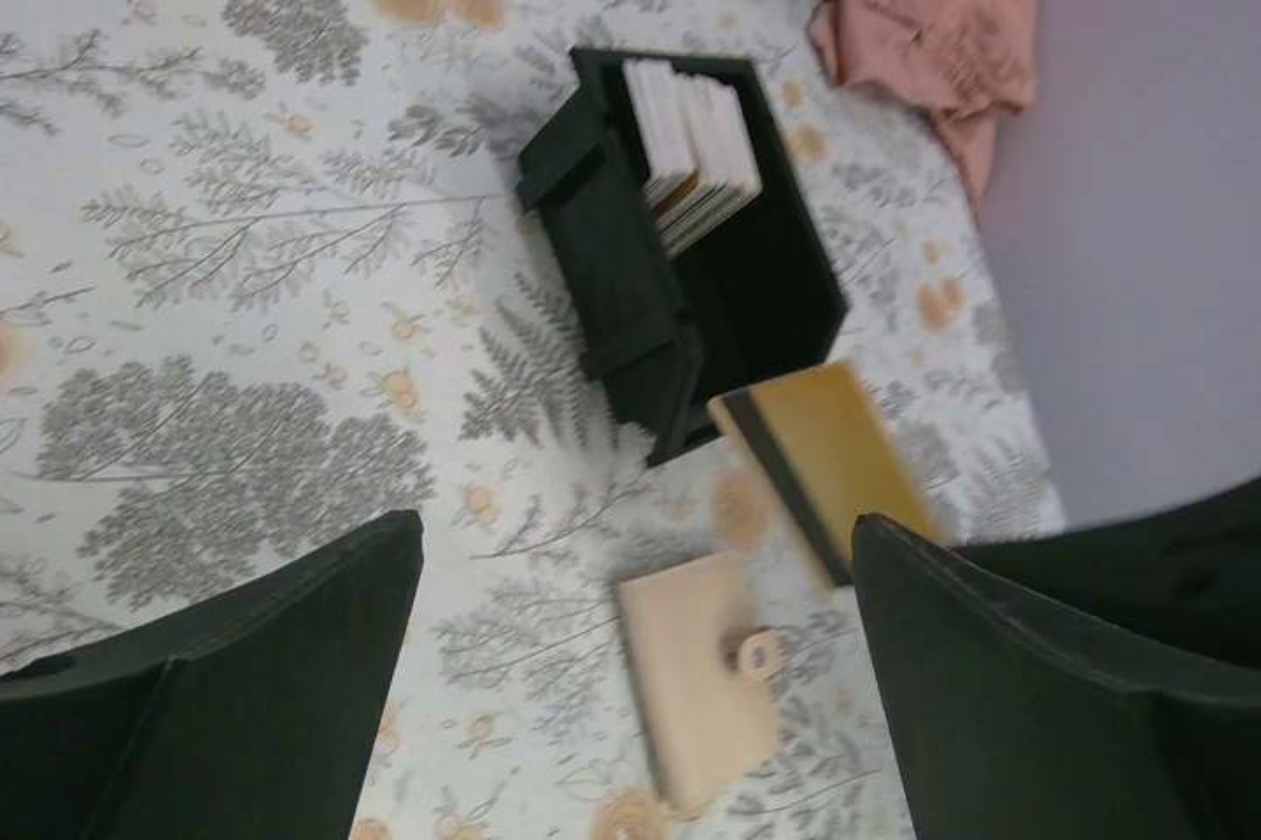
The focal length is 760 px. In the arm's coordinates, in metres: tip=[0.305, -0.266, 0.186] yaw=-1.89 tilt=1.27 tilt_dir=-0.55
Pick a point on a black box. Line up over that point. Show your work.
Black box: at (713, 319)
Where the gripper would land: (362, 597)
Error right in the image ~ 0.179 m
Error up in the image ~ 0.170 m
Image right, in the arm's axes = (cos(yaw), sin(yaw)) = (cos(-1.89), sin(-1.89)) = (-0.314, -0.949)
Image up, in the arm's axes = (-sin(yaw), cos(yaw)) = (0.949, -0.314)
Move = error right * image right + error up * image up = 0.179 * (-0.314, -0.949) + 0.170 * (0.949, -0.314) = (0.105, -0.223) m
Target = tip + move = (0.305, -0.266) + (0.105, -0.223) = (0.410, -0.489) m
Distance to move = sqrt(0.105**2 + (-0.223)**2) = 0.246 m
Lined up already (within 0.02 m)? 0.246 >= 0.02, so no
